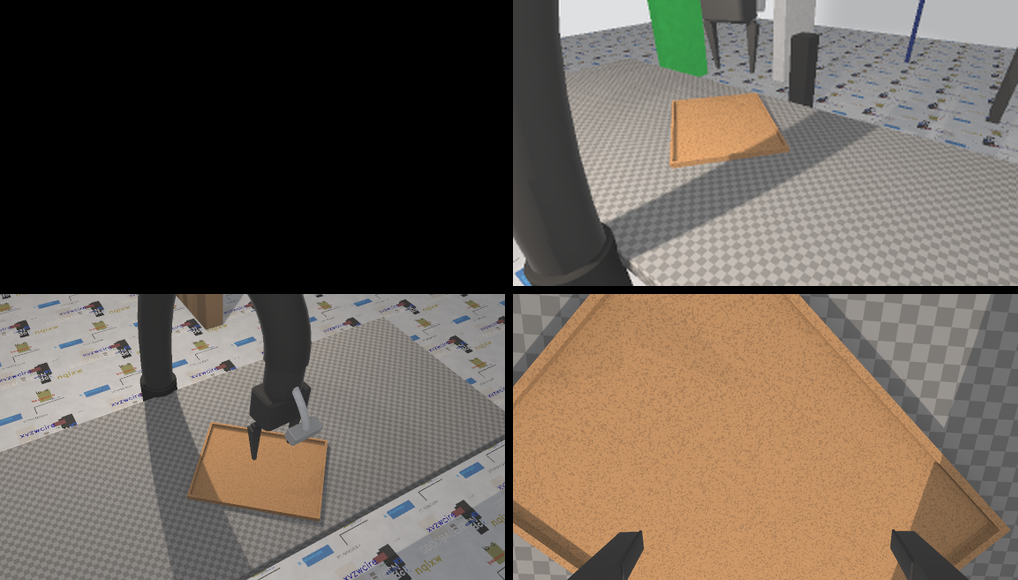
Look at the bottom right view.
distance from fingertips to the tray ... 10.9 cm.
